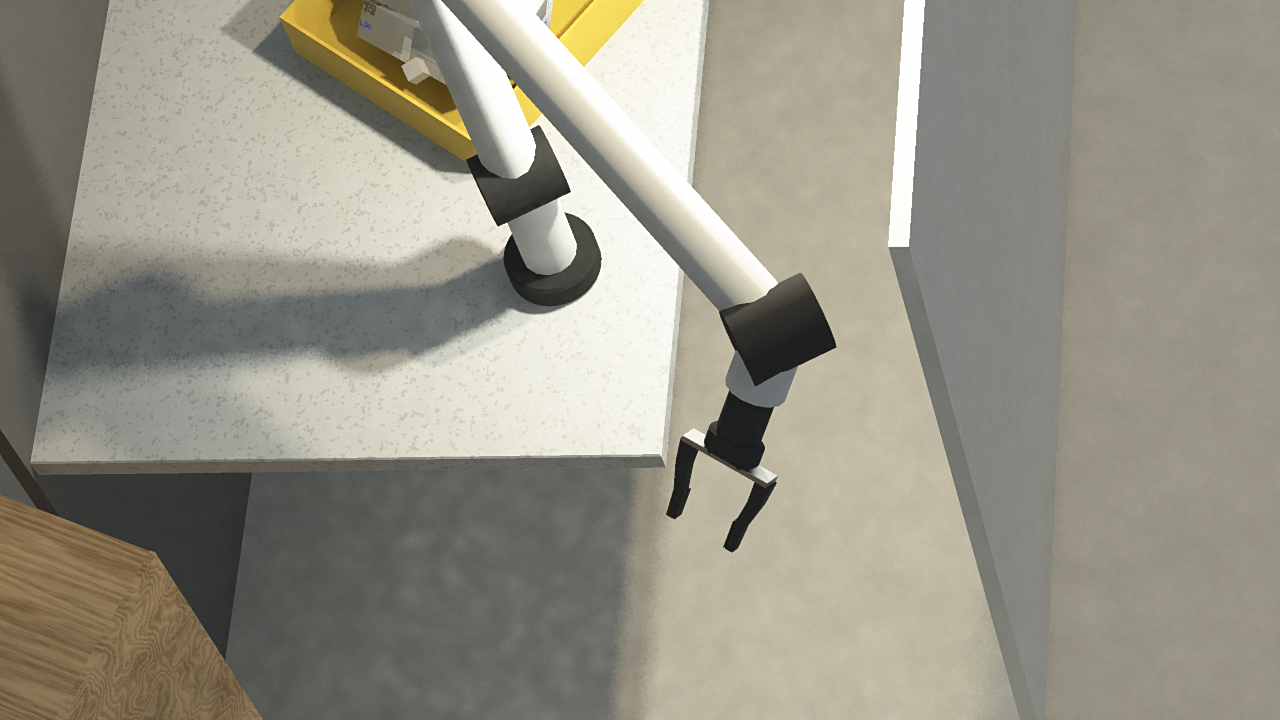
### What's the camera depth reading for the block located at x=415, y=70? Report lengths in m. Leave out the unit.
4.87

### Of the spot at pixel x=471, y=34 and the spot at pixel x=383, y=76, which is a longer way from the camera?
spot at pixel x=383, y=76

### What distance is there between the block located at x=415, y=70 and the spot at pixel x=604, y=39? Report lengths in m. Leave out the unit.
0.22

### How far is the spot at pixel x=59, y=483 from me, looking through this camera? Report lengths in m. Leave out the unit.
4.89

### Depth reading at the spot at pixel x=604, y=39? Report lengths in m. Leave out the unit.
4.92

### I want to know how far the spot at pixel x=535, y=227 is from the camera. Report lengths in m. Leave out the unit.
4.66

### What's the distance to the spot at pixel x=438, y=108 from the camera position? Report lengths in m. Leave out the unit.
4.92

